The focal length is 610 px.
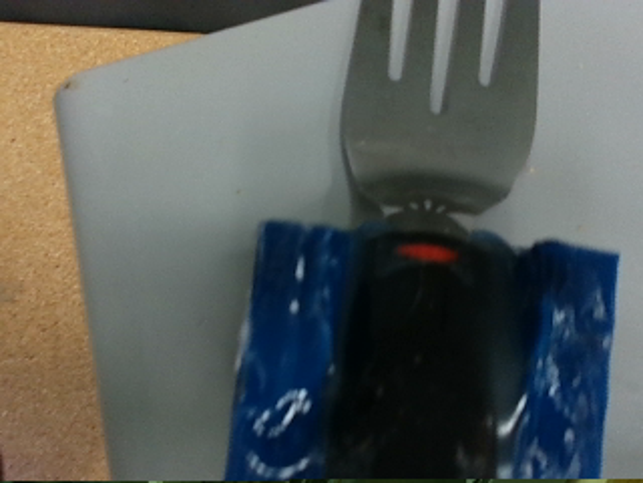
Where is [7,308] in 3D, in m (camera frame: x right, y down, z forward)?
(-0.207, 0.044, 0.395)

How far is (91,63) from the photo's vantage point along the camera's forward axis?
0.447 metres

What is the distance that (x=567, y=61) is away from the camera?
0.143m

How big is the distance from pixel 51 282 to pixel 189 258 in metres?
0.304

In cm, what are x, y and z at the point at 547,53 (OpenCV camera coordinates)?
(5.0, -4.4, 14.4)

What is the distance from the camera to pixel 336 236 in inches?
3.46

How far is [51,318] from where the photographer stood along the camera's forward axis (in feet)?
1.286

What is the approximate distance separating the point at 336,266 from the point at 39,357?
356 millimetres

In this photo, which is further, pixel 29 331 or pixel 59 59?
pixel 59 59

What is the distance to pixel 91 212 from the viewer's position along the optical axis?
5.63 inches

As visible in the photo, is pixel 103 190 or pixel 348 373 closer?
pixel 348 373

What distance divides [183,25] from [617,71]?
1.219 ft

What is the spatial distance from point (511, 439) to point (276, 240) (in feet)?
0.131

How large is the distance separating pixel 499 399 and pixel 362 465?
20mm

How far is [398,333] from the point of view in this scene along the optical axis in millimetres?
84

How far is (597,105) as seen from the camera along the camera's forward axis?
0.456 feet

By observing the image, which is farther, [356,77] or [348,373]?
[356,77]

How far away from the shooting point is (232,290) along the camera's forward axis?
0.133 meters

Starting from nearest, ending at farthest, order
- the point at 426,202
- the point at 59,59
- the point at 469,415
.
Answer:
the point at 469,415, the point at 426,202, the point at 59,59

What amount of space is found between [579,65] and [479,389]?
9.5 centimetres

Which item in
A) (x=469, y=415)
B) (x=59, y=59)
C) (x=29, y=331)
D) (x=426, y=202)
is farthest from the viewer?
(x=59, y=59)

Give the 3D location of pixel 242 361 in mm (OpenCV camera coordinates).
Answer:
(-12, 17, 84)

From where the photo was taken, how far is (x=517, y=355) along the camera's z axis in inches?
3.21
